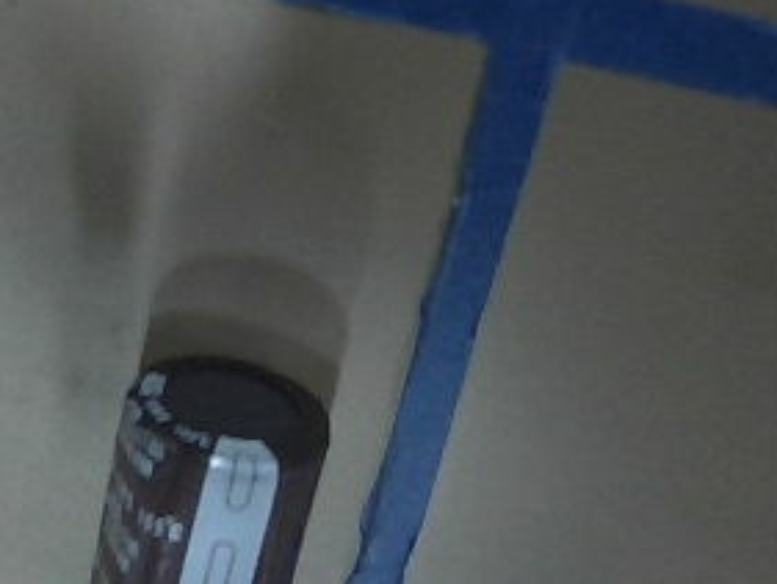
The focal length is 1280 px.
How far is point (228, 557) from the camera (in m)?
0.17
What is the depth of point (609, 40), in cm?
17.5
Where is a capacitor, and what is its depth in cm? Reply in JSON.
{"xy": [217, 452], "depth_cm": 17.1}
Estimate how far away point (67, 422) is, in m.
0.20
